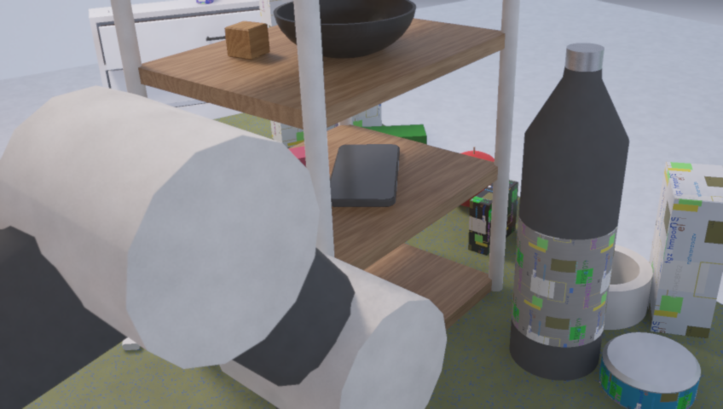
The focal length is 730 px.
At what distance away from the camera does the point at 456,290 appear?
2.681 feet

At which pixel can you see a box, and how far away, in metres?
(687,250), 0.711 metres

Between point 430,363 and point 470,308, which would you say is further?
point 470,308

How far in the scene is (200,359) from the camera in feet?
1.046

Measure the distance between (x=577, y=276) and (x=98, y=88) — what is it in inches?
17.50

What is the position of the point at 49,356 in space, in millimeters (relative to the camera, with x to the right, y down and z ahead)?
(-145, 70, 339)

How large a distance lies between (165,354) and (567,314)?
45.3 cm

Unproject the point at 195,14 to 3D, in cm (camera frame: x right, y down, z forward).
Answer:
(-60.7, -69.8, 267.8)

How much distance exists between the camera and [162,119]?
0.321 metres

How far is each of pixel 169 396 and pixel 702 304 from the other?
534 millimetres

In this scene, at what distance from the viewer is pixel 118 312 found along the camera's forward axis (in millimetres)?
291

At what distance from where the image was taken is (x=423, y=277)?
843 millimetres

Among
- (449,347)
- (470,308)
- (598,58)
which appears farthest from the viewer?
(470,308)

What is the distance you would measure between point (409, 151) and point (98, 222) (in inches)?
21.80

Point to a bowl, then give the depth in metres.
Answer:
[353,34], 0.604 metres

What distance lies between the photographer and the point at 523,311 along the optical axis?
0.692m

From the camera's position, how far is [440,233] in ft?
3.160

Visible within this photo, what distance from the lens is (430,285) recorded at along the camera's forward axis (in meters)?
0.827

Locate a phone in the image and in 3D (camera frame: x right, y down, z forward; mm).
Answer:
[365, 175], at (4, -29, 741)

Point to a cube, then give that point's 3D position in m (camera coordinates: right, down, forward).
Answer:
[247, 40], at (-0.100, -0.145, 0.645)

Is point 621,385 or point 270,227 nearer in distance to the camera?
point 270,227
